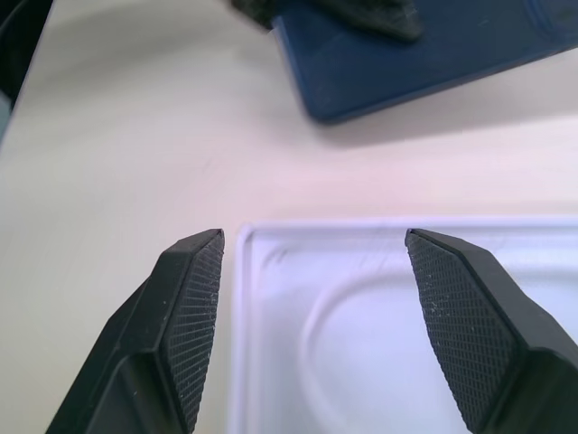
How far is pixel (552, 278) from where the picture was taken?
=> Pixel (552, 278) is at a depth of 14.1 cm.
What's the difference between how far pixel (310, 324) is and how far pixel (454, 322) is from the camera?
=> Compared with pixel (454, 322), pixel (310, 324) is farther from the lens by 6.1 cm.
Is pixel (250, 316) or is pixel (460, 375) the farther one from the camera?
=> Of pixel (250, 316) and pixel (460, 375), the camera is farther from pixel (250, 316).
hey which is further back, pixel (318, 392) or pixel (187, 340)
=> Ranking pixel (318, 392) and pixel (187, 340) by depth, the farther comes out as pixel (318, 392).
